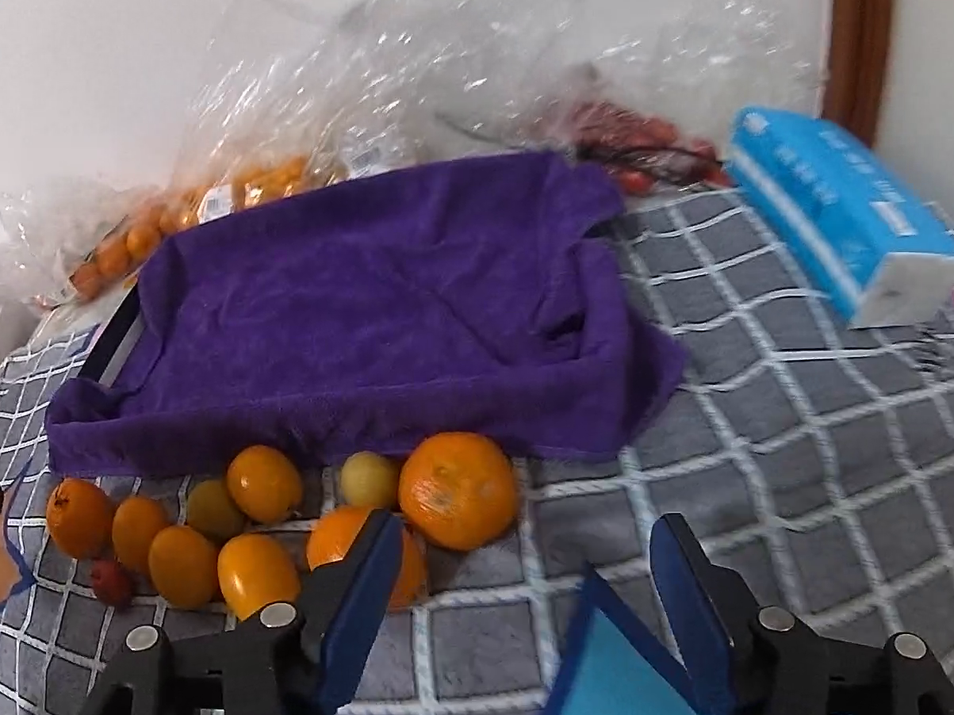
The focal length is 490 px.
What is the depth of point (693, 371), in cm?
21.3
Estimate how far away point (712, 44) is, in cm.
31.0
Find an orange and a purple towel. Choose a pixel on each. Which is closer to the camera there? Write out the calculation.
Orange: at (460, 498), depth ≈ 15.9 cm
Purple towel: at (381, 312), depth ≈ 25.6 cm
Compare the depths: 15.9 < 25.6
Closer: orange
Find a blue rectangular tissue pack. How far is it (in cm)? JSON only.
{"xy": [861, 234], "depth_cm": 18.6}
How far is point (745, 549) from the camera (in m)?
0.15
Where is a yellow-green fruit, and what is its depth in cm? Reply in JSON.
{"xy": [367, 477], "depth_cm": 17.6}
